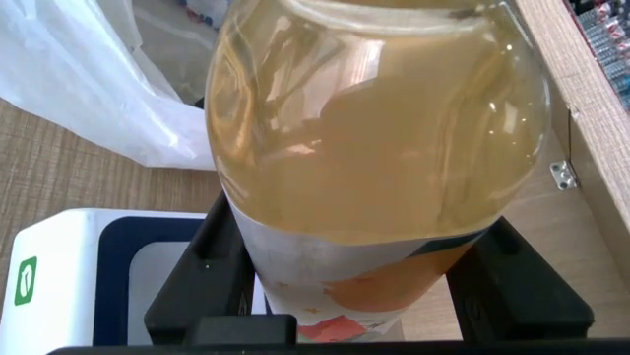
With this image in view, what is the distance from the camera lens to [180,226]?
7.80 inches

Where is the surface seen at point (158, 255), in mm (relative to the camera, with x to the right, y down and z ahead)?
(-89, 47, 185)

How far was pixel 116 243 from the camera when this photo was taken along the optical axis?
170mm

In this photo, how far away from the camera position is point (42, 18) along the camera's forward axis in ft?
0.460

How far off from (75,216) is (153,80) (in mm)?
80

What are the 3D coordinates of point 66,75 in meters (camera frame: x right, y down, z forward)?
(-0.126, -0.051, 0.163)

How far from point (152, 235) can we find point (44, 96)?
9.2cm

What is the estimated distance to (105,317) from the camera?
0.156 m

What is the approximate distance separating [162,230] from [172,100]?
0.077 meters

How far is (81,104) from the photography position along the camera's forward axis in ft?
0.568

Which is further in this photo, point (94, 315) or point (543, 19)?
point (543, 19)

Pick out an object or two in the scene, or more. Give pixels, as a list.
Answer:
- scanner [89, 276]
- jar [374, 148]

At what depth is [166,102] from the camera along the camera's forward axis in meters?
0.178

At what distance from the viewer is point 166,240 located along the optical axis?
0.628 feet

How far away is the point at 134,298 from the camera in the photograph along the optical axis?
0.556ft

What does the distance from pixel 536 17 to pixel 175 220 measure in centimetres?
28.5
